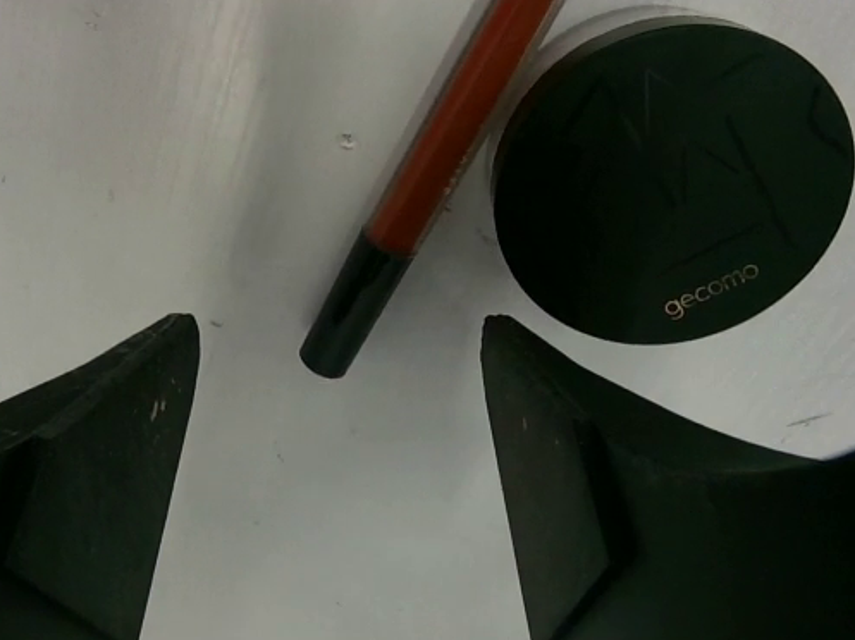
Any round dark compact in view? Yes
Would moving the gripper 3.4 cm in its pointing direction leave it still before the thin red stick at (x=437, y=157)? No
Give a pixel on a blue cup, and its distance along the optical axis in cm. I don't see any blue cup in this image.
